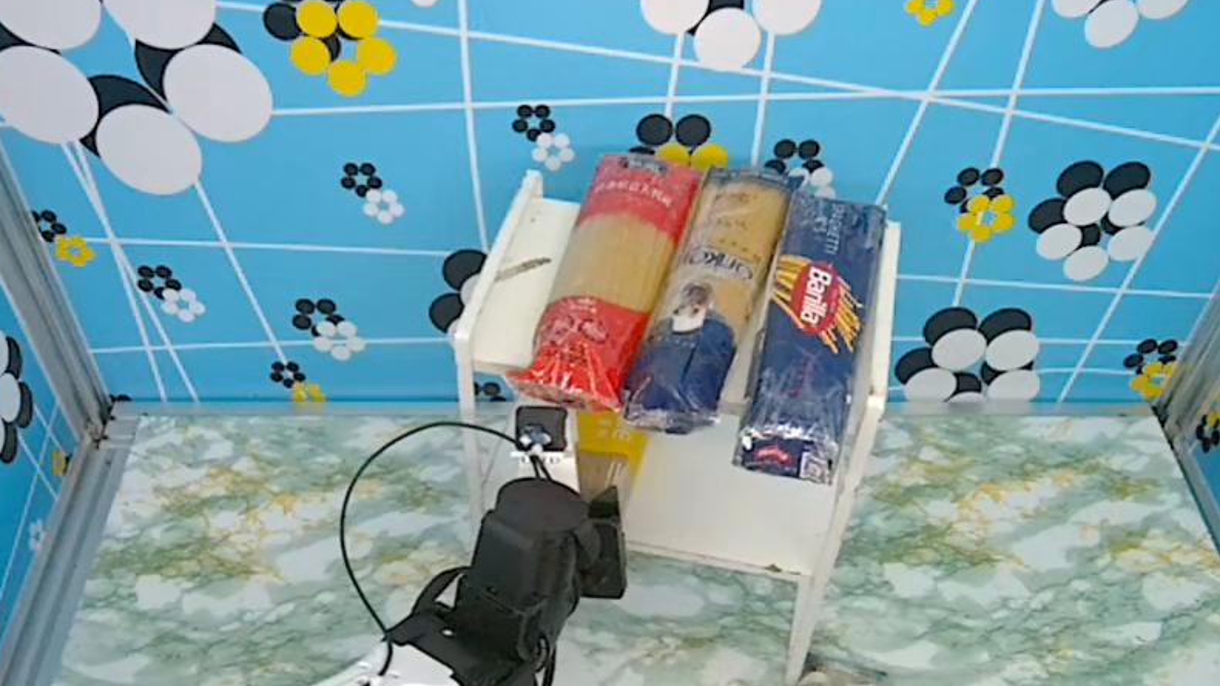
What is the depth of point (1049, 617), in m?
1.06
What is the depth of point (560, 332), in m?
0.75
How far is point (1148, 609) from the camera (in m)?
1.06
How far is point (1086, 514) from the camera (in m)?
1.14
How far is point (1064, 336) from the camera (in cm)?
118.8
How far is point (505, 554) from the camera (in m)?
0.67
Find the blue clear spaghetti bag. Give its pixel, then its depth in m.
(688, 367), 0.736 m
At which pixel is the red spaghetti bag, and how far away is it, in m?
(586, 341), 0.743 m
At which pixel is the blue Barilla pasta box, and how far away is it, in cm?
(804, 387), 71.9 cm
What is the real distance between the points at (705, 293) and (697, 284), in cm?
1.2
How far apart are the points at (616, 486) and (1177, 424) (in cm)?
72.6
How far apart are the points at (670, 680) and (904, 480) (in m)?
0.35
